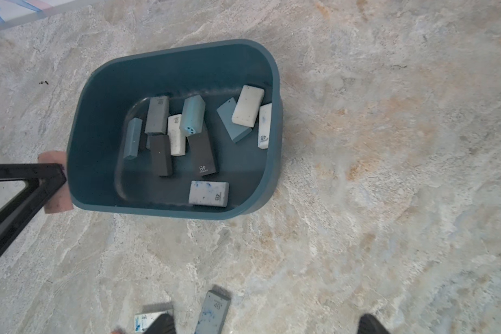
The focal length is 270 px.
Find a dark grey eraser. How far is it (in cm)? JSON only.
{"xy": [159, 140], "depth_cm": 31.8}
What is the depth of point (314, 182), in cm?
27.9
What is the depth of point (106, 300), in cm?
32.7
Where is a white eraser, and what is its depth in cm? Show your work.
Position in the image: (246, 111)
Opposite edges: (242, 124), (253, 86)
Span in the image = sqrt((253 - 242)**2 + (124 - 86)**2) = 40 px
Physical span ~ 4.5 cm
Distance = focal length * physical span / span in the image = 270 * 4.5 / 40 = 30.4 cm
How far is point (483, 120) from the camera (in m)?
0.245
